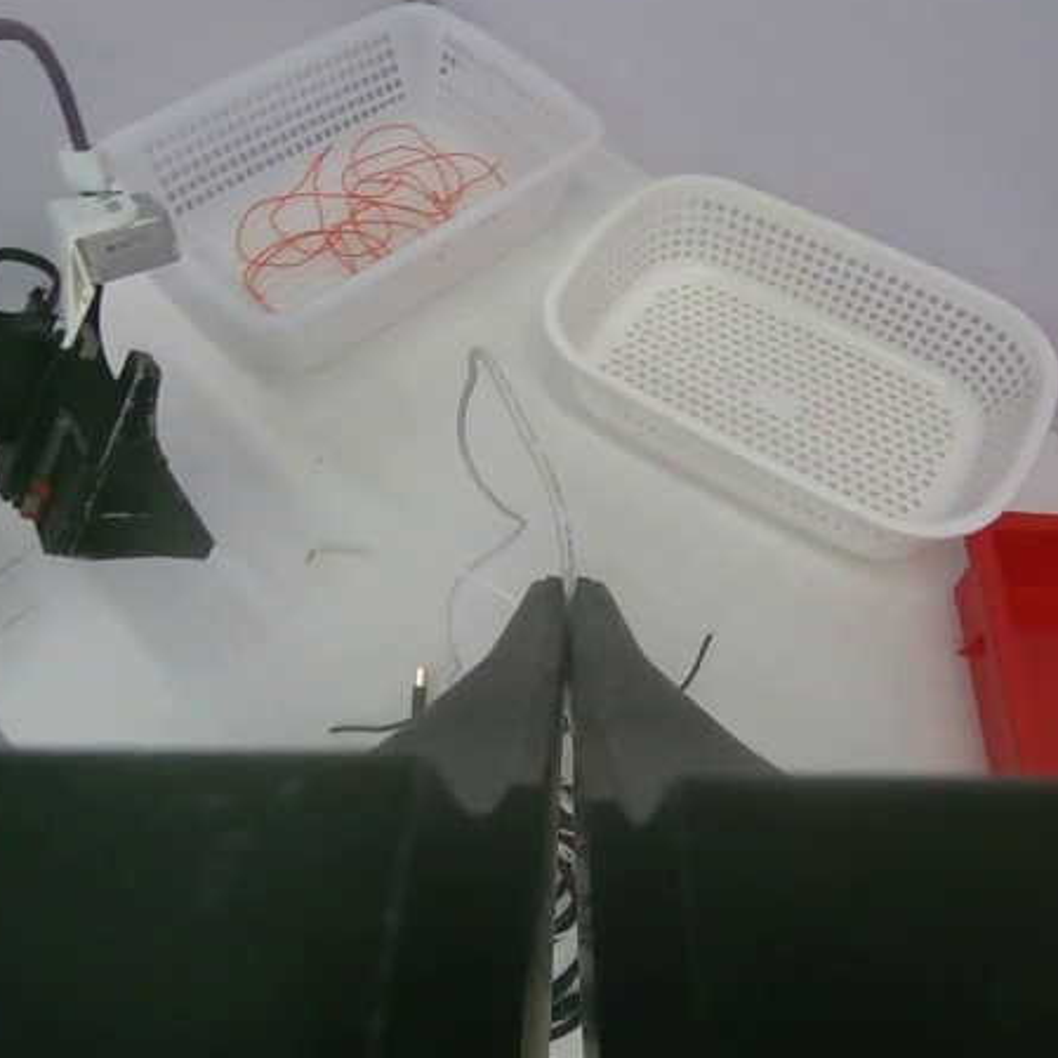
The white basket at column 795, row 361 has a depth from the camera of 0.761 m.
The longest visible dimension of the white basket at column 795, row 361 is 0.358 m.
